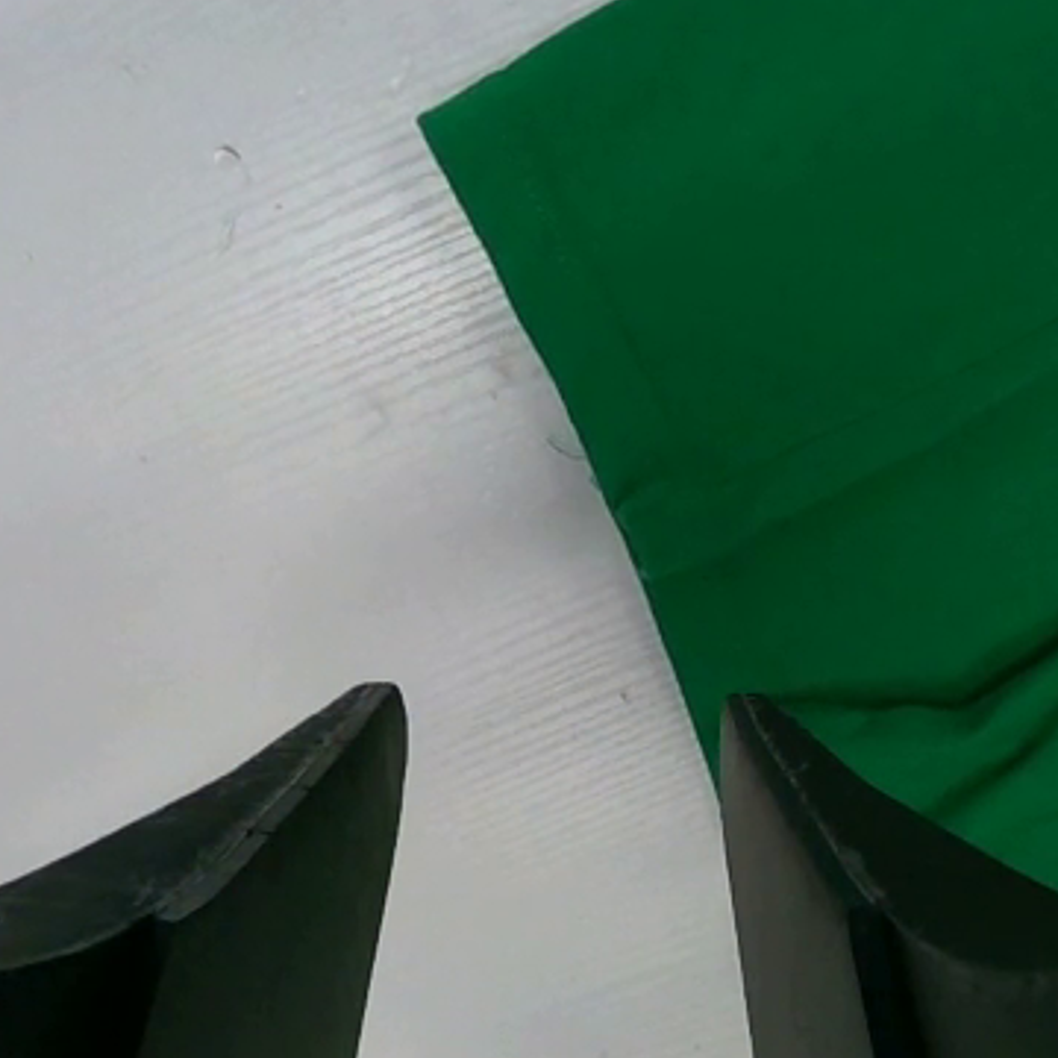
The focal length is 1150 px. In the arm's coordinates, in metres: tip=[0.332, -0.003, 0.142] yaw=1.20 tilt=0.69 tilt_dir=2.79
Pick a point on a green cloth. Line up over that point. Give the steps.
Green cloth: at (1021, 257)
Going straight down, the gripper lands at: (589, 550)
Offset right in the picture ≈ 0.095 m
Offset up in the picture ≈ 0.067 m
Picture right, in the arm's axes = (cos(yaw), sin(yaw)) = (cos(1.20), sin(1.20)) = (0.362, 0.932)
Picture up, in the arm's axes = (-sin(yaw), cos(yaw)) = (-0.932, 0.362)
Move = offset right * picture right + offset up * picture up = 0.095 * (0.362, 0.932) + 0.067 * (-0.932, 0.362) = (-0.028, 0.113) m
New position = tip + move = (0.332, -0.003) + (-0.028, 0.113) = (0.304, 0.110) m
Length of the move = sqrt((-0.028)^2 + 0.113^2) = 0.116 m
Lined up to begin with (within 0.02 m)? 0.116 >= 0.02, so no
